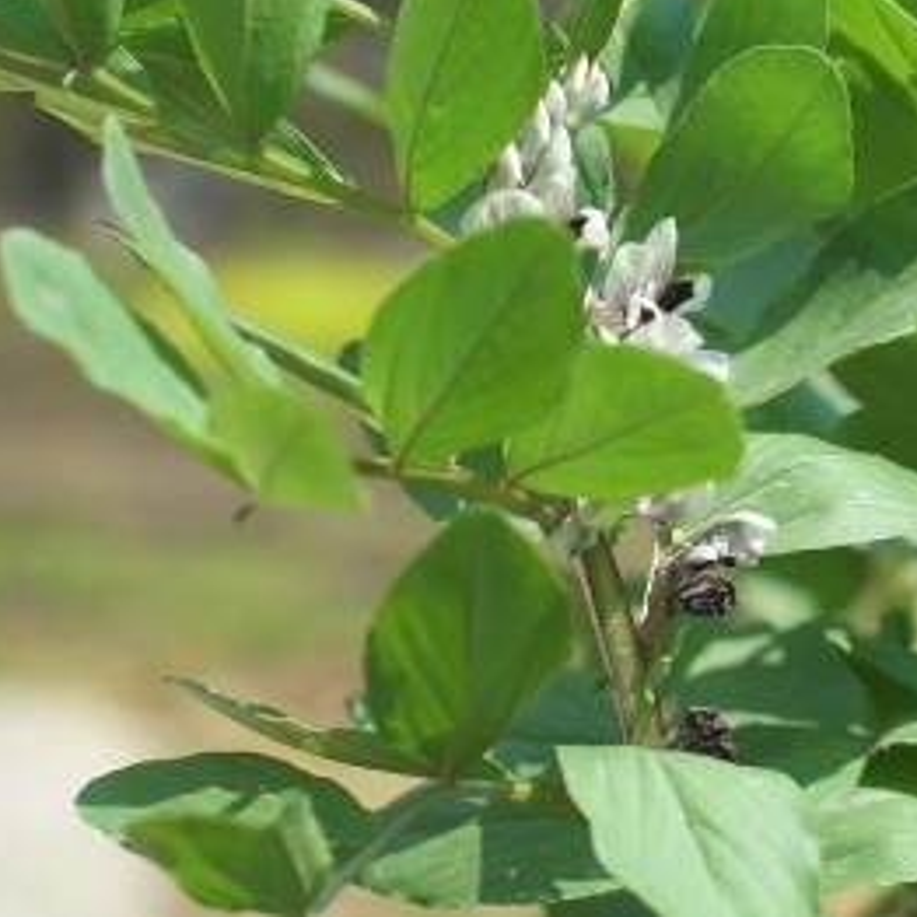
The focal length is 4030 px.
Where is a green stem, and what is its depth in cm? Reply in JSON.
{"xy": [617, 645], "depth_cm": 61.9}
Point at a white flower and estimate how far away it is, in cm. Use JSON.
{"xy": [544, 166], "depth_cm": 62.5}
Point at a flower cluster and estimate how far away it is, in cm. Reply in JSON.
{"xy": [561, 197], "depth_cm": 62.4}
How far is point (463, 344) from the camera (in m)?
0.553
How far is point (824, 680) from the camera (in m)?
0.684
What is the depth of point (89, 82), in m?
0.606
